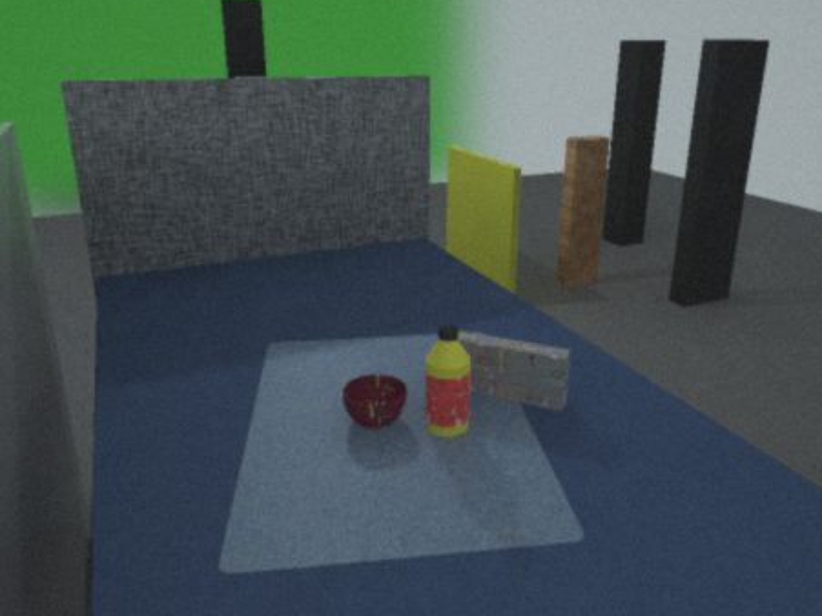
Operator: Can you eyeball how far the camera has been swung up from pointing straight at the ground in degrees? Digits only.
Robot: 68
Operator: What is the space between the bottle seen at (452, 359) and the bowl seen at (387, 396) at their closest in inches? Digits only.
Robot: 1.2
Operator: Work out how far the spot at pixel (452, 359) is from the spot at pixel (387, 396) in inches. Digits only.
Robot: 6.5
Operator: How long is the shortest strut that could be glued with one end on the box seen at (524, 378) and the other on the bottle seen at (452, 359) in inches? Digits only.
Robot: 2.8
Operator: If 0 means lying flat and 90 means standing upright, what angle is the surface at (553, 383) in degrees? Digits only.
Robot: 89
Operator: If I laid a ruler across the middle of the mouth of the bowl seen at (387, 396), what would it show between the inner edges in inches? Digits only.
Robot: 3.8
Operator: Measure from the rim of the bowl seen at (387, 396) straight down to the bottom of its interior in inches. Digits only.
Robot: 1.9
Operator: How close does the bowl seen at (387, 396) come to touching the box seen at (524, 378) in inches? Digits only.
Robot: 3.8
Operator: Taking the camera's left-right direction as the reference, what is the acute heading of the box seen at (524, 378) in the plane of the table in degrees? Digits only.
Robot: 24
